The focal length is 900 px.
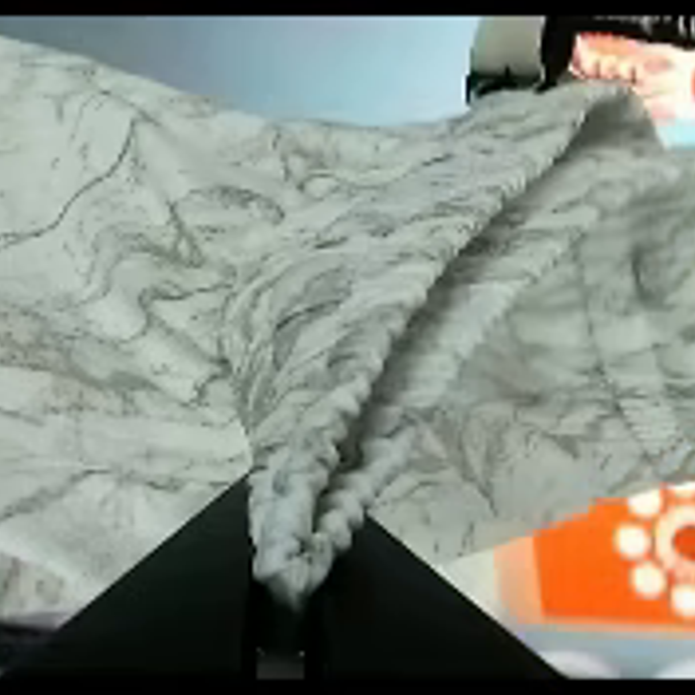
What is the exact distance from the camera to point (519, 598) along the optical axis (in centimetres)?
39.9

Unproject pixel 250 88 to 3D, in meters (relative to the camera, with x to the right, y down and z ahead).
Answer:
(-0.043, -0.115, 0.406)

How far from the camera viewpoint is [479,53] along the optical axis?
0.362m

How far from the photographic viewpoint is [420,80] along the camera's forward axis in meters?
0.377

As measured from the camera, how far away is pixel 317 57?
0.391 meters

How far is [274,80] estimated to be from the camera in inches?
15.80

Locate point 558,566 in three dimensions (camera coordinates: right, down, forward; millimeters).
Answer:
(90, 93, 389)

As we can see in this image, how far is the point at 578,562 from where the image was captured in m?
0.386

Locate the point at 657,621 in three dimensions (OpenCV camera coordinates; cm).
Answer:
(12.6, 11.3, 37.7)

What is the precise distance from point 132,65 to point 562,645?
329 mm

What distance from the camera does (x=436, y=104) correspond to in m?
0.375

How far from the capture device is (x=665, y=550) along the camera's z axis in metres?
0.371

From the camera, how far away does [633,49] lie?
34.3cm
